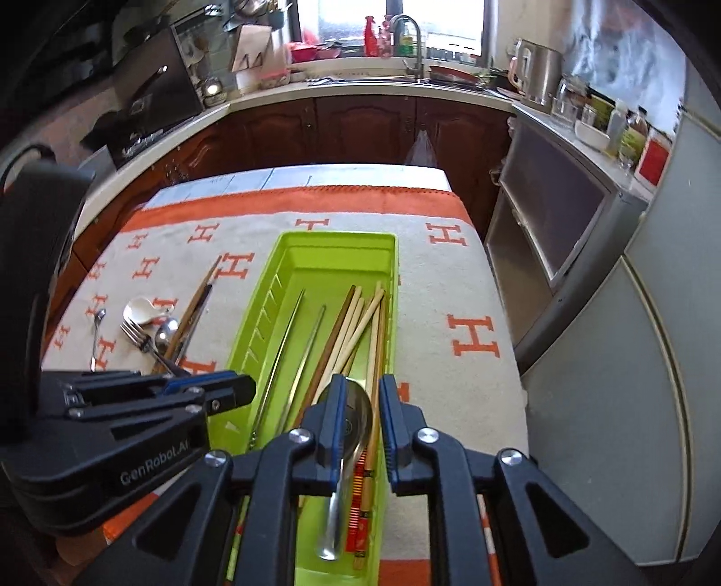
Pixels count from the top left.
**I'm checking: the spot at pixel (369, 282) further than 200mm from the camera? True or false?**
True.

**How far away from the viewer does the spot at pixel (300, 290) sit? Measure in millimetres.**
That's 275mm.

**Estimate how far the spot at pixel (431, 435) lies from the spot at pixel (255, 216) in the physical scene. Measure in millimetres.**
~386mm

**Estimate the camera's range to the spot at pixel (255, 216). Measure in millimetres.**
I'd say 370mm.

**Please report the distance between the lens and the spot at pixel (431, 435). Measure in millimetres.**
Around 77mm.

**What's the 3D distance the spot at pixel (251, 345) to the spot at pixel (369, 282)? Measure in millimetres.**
Looks like 132mm.

